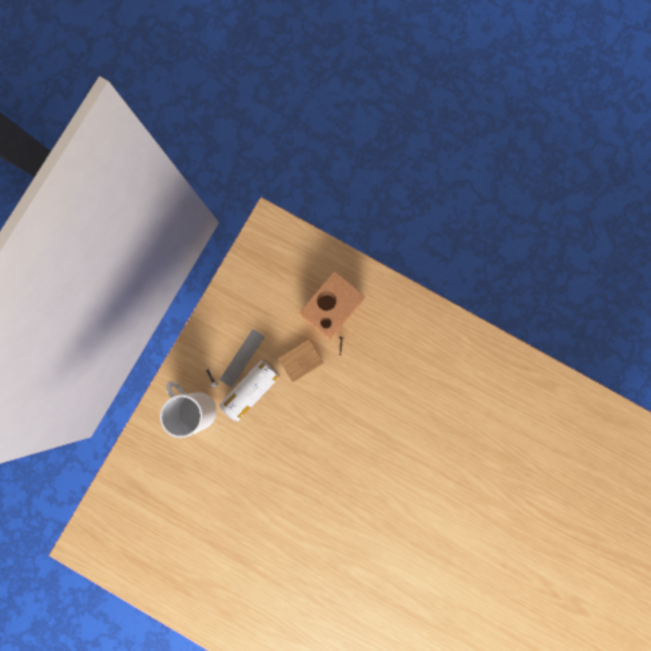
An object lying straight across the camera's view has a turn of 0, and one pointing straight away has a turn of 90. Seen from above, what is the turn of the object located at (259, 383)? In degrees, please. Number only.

47

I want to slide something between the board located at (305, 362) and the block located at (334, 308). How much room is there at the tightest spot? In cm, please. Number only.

3

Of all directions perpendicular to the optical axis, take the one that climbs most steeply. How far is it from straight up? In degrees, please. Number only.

85

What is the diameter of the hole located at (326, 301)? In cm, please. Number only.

4

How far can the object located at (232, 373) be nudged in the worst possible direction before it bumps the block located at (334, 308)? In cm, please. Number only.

9

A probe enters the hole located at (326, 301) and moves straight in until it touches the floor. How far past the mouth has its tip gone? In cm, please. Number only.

6

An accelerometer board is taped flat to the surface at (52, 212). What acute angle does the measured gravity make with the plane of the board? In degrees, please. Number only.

0

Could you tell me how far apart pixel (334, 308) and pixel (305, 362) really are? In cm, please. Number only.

14

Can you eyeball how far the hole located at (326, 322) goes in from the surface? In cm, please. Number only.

4

